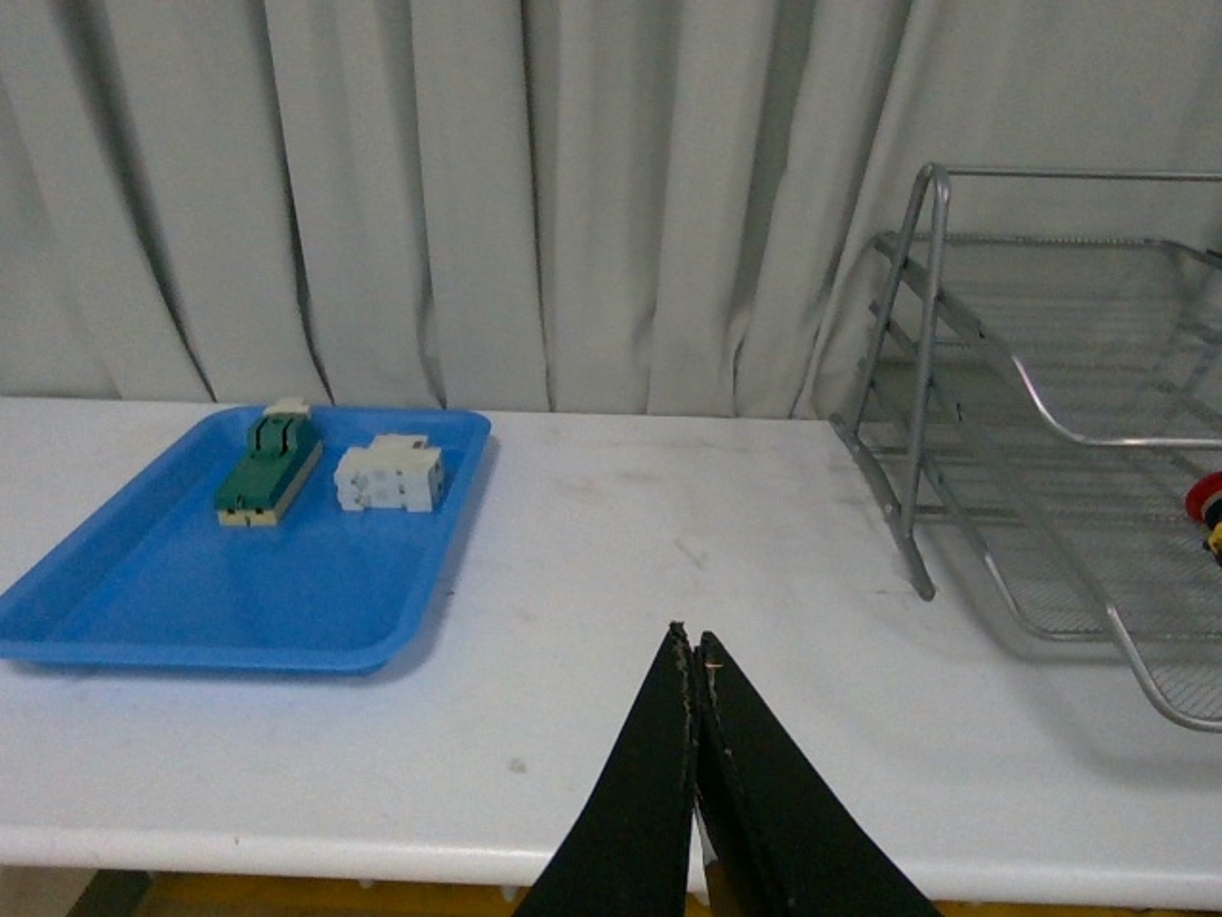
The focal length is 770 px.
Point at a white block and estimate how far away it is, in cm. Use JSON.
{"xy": [392, 476], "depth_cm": 61.4}
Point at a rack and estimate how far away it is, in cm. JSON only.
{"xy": [927, 383], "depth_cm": 53.2}
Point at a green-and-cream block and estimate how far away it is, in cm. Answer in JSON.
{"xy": [270, 469], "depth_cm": 64.1}
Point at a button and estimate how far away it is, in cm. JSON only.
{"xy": [1207, 501], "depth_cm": 44.1}
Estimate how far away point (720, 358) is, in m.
0.70
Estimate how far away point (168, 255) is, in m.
0.69
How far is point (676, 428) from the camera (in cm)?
74.1
